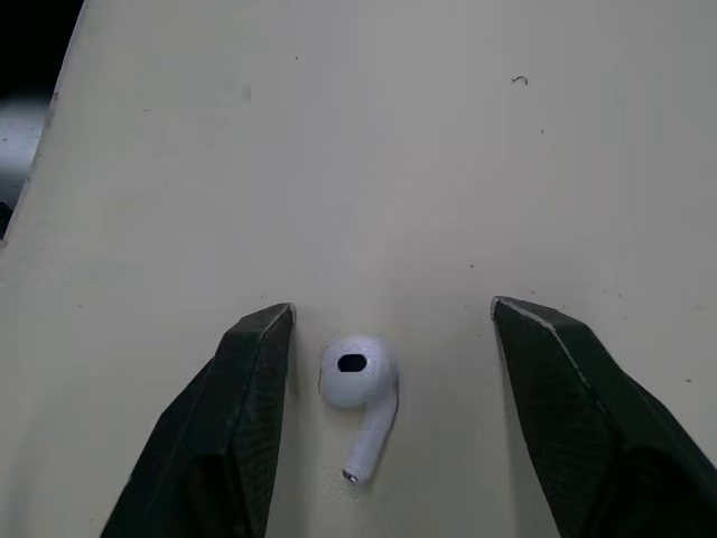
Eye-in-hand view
[INFO] camera range to point (424, 352) (centimetres): 10.1
[INFO] depth reading for point (320, 480) (centimetres): 9.5
[INFO] distance between point (379, 494) and point (262, 295) (centimetres): 5.3
[INFO] point (421, 185) distance from point (320, 480) (centimetres): 7.4
[INFO] estimated 3D distance, point (379, 295) to point (632, 325) (centimetres): 6.1
